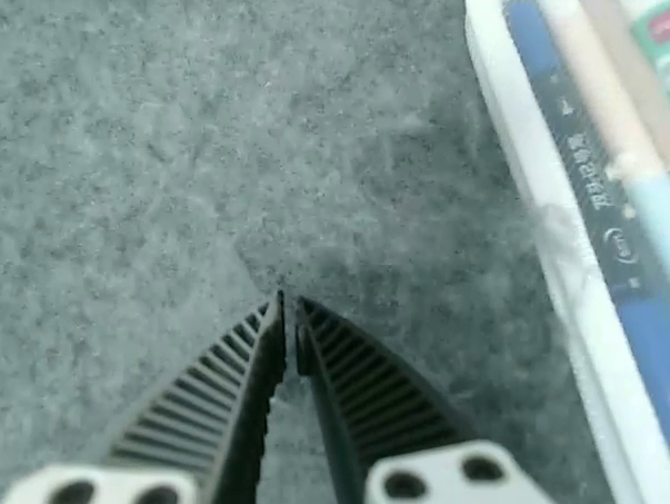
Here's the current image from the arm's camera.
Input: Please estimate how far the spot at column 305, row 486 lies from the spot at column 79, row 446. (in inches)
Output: That's roughly 2.6 inches.
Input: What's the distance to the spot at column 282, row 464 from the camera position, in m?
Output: I'd estimate 0.137 meters.
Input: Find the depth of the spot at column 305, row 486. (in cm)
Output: Roughly 13.5 centimeters.
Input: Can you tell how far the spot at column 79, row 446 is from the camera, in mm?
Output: About 143 millimeters.
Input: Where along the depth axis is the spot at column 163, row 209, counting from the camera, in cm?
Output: 15.5 centimeters.
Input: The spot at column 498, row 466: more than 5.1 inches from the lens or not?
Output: No.
